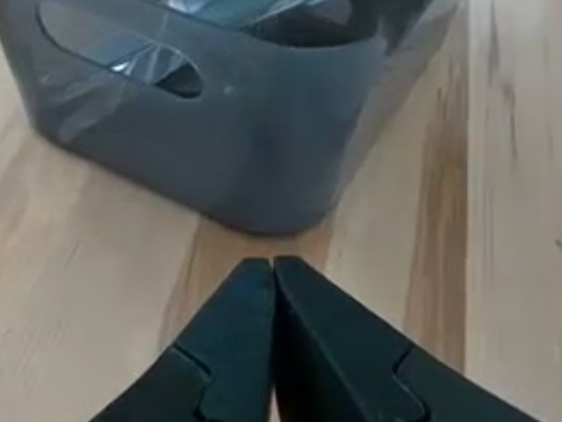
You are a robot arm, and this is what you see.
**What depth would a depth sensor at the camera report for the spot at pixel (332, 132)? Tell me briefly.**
The spot at pixel (332, 132) appears at a camera distance of 19.6 centimetres.

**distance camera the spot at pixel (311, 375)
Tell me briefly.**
The spot at pixel (311, 375) has a depth from the camera of 7.8 centimetres.

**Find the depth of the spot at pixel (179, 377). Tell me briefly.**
The camera is separated from the spot at pixel (179, 377) by 6.7 centimetres.

